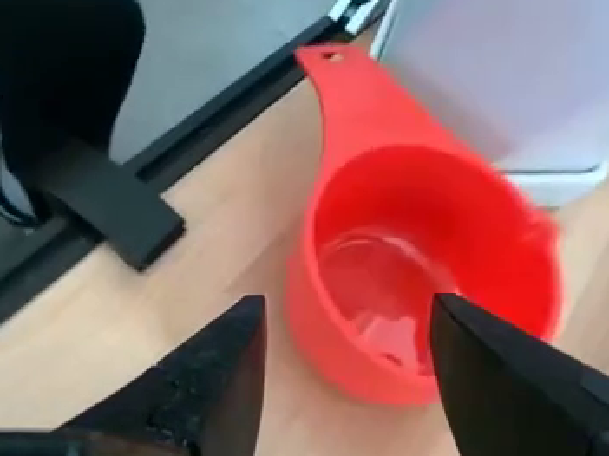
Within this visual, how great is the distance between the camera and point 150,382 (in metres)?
0.069

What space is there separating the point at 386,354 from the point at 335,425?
32 millimetres

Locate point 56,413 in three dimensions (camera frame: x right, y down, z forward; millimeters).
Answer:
(-77, 57, 171)

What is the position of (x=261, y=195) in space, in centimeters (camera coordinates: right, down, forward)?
(-1.8, -1.3, 22.8)

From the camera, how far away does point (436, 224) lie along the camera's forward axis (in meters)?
0.216

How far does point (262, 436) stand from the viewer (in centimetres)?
18.4

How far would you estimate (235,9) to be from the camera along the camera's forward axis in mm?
1187

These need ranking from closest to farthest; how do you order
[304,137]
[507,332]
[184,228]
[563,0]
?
[507,332] → [563,0] → [184,228] → [304,137]

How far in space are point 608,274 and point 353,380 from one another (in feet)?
0.479

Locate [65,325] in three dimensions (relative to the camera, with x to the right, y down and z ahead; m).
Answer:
(-0.080, 0.032, 0.184)

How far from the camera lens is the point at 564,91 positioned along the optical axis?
0.190 meters

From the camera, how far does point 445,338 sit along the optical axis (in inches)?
3.82

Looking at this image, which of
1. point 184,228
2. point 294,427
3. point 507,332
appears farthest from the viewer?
point 184,228

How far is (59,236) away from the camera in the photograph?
0.198m

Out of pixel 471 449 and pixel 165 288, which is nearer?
pixel 471 449

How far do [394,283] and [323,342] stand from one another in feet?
0.193

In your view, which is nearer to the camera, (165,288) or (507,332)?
(507,332)

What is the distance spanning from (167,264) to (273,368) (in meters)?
0.053

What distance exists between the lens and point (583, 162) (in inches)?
9.20

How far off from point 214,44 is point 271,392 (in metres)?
1.037

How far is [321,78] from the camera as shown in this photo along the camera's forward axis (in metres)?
0.203

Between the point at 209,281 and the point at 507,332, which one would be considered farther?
the point at 209,281

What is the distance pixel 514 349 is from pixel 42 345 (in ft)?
0.504
